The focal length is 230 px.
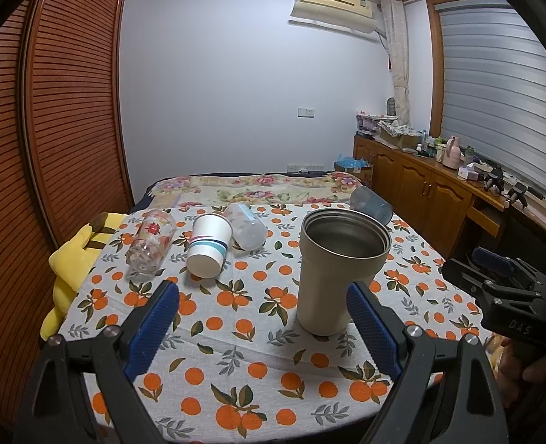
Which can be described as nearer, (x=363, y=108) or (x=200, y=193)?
(x=200, y=193)

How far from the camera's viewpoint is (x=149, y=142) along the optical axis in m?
1.939

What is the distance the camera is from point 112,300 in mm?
255

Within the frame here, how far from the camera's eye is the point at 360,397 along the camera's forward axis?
0.565 feet

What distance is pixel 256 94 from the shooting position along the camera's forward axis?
192.8 centimetres

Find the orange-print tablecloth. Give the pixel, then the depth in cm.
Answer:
[251, 308], 28.3 cm

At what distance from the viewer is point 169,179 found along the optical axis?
1396mm

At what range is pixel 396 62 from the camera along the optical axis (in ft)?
5.314

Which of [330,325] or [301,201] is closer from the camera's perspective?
[330,325]

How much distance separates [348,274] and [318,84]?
2.317 metres

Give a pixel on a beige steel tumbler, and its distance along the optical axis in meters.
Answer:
[342,267], 0.179 meters

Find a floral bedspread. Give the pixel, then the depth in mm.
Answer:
(251,193), 1289 mm

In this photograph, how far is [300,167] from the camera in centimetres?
238.7

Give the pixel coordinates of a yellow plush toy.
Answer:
[77,256]

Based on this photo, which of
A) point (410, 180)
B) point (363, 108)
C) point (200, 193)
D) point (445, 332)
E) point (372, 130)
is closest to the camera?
point (445, 332)

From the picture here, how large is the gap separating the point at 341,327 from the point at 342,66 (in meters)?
2.484

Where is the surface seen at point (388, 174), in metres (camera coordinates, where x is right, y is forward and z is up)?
(1.027, 1.801, 0.417)

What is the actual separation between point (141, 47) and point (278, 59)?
4.463 ft

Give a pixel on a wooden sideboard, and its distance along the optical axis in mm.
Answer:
(432, 193), 1327 mm

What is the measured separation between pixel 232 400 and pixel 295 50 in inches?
96.18

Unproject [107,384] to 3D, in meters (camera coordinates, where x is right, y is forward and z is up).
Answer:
(-0.048, 0.040, -0.049)

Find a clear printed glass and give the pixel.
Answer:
(150, 247)

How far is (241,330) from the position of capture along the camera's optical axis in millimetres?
250
